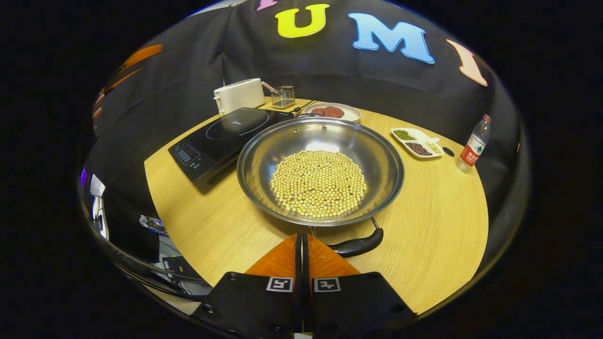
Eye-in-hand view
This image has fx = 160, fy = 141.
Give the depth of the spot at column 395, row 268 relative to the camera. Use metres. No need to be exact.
0.15 m or so.
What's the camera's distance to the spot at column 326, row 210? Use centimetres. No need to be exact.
The spot at column 326, row 210 sits about 22 cm away.
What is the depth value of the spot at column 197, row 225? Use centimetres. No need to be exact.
The spot at column 197, row 225 sits about 21 cm away.
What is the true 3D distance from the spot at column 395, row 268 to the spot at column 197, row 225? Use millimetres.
Approximately 333 mm.
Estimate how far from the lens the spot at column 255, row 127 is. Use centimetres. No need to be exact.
36 cm.
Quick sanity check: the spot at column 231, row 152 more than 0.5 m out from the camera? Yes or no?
no
